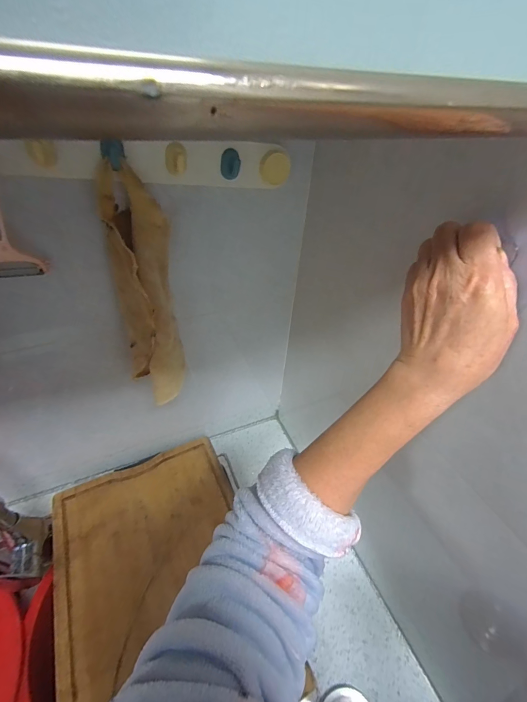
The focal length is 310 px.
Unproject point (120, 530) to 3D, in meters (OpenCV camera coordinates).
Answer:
(-0.258, 0.324, 0.568)

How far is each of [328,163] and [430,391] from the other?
0.331 m

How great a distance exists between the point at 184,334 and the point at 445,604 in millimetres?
646

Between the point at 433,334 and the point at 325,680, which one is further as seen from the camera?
the point at 325,680

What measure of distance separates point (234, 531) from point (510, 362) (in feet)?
0.913

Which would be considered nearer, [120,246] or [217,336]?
[120,246]

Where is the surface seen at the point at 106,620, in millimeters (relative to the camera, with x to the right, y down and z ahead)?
(-240, 413, 481)

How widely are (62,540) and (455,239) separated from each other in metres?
0.715

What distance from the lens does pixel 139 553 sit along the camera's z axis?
54.4cm

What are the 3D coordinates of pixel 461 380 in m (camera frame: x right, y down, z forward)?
(0.139, 0.021, 0.221)

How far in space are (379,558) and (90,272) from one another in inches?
26.66

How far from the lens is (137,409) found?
589mm

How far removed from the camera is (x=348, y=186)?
1.308 ft

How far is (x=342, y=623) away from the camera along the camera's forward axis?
515mm

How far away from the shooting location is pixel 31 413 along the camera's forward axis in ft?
1.713

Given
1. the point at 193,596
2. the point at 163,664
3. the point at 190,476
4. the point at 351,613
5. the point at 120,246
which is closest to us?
the point at 163,664

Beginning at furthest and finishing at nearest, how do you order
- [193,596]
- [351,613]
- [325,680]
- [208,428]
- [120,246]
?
[208,428]
[351,613]
[325,680]
[120,246]
[193,596]

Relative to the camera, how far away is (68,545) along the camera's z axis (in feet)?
1.781

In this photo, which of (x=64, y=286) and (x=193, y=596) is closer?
(x=193, y=596)

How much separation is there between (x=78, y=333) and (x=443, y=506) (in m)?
0.538

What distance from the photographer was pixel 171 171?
1.204ft

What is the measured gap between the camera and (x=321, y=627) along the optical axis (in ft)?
1.672

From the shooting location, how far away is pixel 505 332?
0.698 feet
